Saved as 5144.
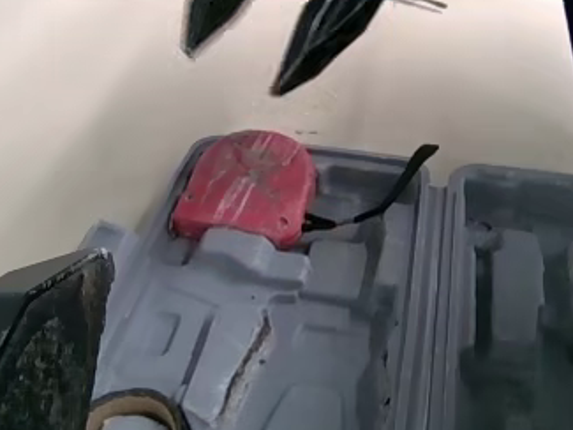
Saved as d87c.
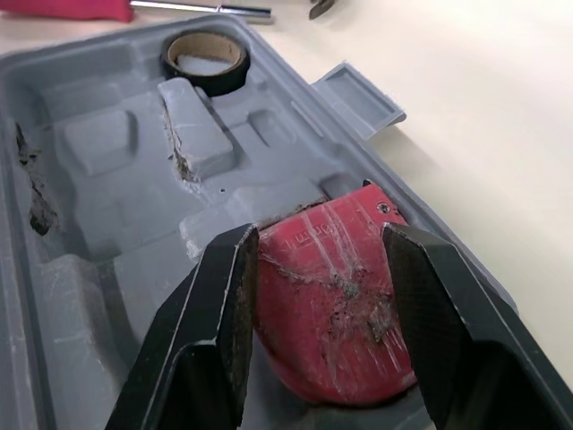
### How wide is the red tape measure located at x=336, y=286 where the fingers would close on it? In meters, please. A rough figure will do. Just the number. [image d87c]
0.04

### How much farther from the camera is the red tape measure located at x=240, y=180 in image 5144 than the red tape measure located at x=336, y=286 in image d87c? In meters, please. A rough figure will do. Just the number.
0.23

